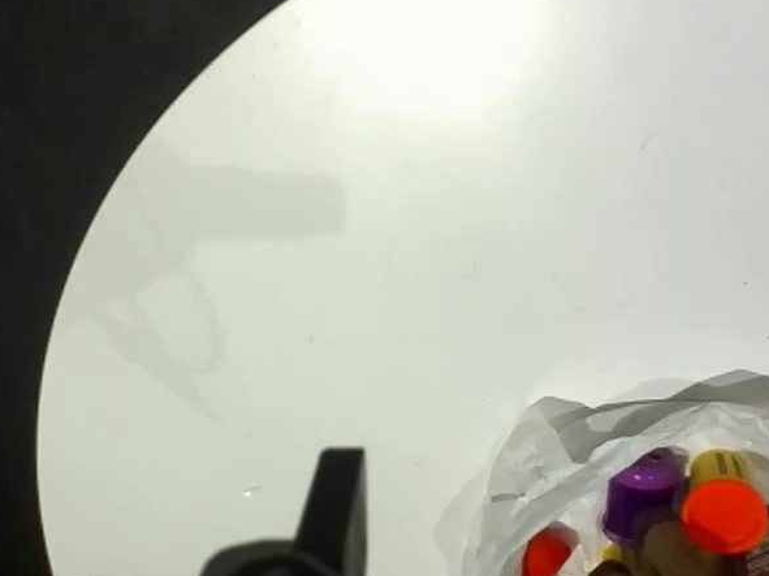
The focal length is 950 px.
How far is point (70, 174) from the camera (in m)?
1.563
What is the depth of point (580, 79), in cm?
55.6
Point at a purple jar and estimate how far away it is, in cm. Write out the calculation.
Pixel: (644, 485)
Endpoints: (605, 534), (675, 453)
Size in the image = sqrt((675 - 605)^2 + (534 - 453)^2) = 107 px
Physical size ≈ 7.2 cm
Distance from the camera = focal length * physical size / size in the image = 950 * 7.2 / 107 = 63.9 cm
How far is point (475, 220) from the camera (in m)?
0.603
